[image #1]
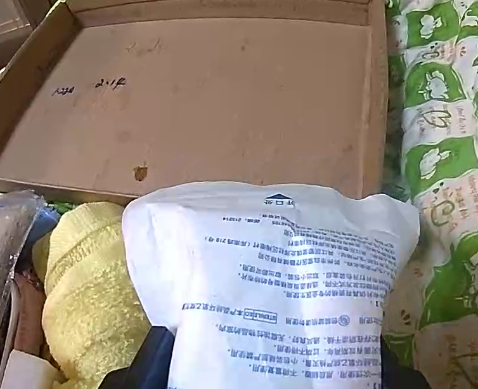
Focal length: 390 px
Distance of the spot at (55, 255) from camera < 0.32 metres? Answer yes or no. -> yes
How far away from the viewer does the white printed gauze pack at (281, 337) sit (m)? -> 0.101 metres
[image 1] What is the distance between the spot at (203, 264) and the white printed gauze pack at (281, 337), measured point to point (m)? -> 0.034 metres
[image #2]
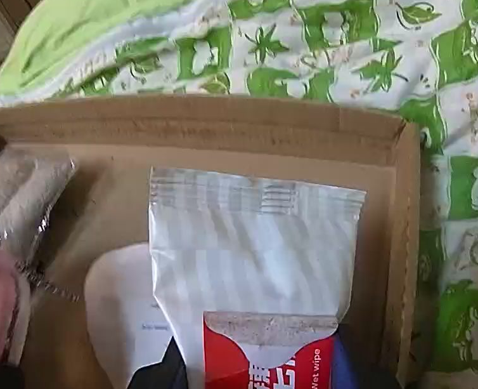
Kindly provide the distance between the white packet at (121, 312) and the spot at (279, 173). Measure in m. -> 0.106 metres
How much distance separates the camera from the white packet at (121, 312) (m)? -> 0.183 metres
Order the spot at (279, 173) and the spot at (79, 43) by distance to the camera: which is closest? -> the spot at (279, 173)
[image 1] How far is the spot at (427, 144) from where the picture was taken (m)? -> 0.188 metres
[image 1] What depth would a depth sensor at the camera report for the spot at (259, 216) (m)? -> 0.134 metres
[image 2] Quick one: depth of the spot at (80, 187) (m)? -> 0.228 metres
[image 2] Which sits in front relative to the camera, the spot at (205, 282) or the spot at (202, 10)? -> the spot at (205, 282)
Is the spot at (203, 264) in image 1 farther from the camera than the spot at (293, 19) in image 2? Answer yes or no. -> no
